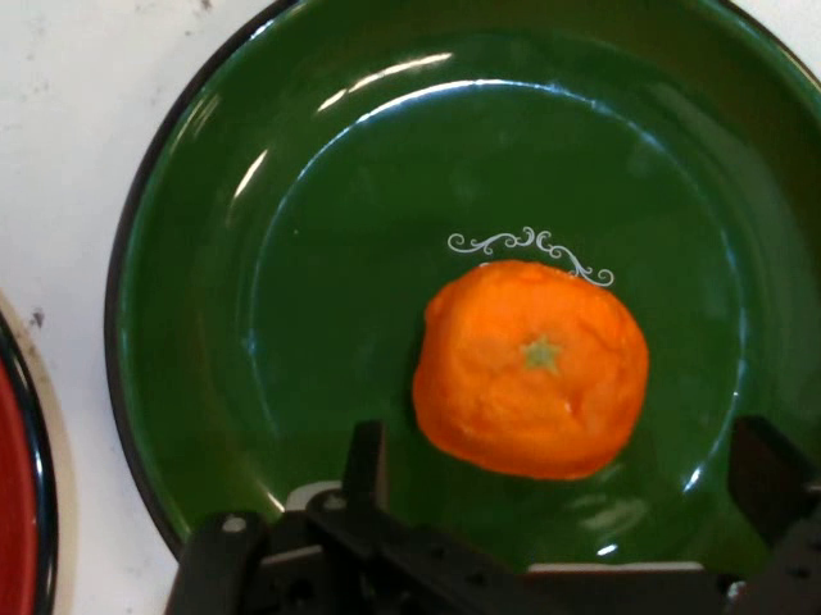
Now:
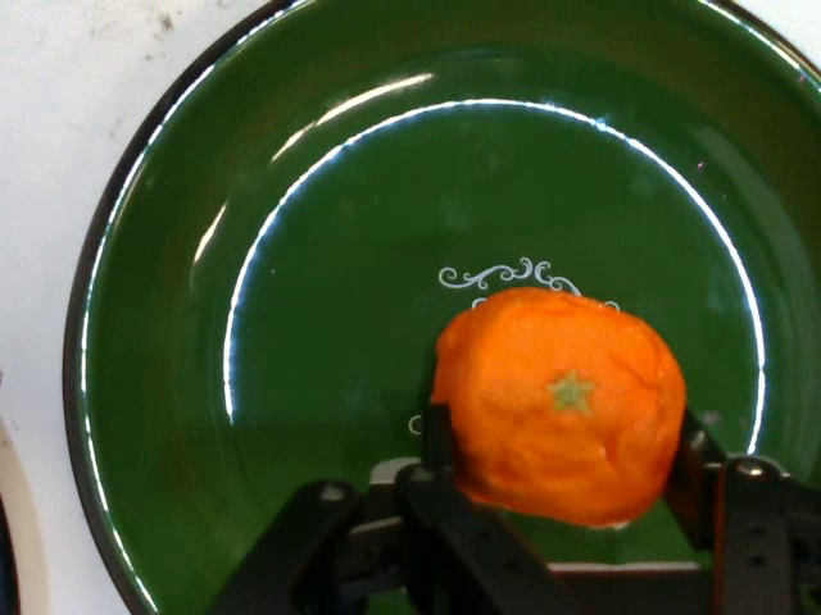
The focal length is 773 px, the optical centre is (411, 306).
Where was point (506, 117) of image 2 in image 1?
[513, 97]
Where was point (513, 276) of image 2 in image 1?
[516, 243]
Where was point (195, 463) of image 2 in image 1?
[217, 402]
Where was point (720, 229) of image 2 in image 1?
[711, 208]
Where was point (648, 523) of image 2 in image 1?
[632, 476]
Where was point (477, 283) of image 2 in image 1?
[483, 249]
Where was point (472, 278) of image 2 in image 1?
[479, 244]
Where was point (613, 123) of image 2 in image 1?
[614, 105]
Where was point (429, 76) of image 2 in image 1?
[442, 56]
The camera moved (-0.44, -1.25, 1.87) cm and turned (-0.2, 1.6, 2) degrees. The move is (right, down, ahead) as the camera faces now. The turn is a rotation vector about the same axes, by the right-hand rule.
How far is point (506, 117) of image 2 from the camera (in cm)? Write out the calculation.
In image 1: (513, 97)
Lens distortion: small
Without the rotation = (513, 97) rotated by (0.2, -1.6, -2) degrees = (484, 92)
Disparity in y = 92 - 117 = -25 px
Pixels from centre = 92 - 306 = -214 px
Depth = (focal length · move down - pixels from centre · move ahead) / disparity = (773 · (-1.25) - (-214) · 1.87) / (-25) = (-966.25 - (-400.18)) / (-25) = -566.07 / (-25) = 22.6 cm
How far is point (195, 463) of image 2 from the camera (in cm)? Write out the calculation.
In image 1: (217, 402)
Lens distortion: small
Without the rotation = (217, 402) rotated by (0.2, -1.6, -2) degrees = (197, 407)
Disparity in y = 407 - 463 = -56 px
Pixels from centre = 407 - 306 = 101 px
Depth = (focal length · move down - pixels from centre · move ahead) / disparity = (773 · (-1.25) - 101 · 1.87) / (-56) = (-966.25 - 188.87) / (-56) = -1155.12 / (-56) = 20.6 cm
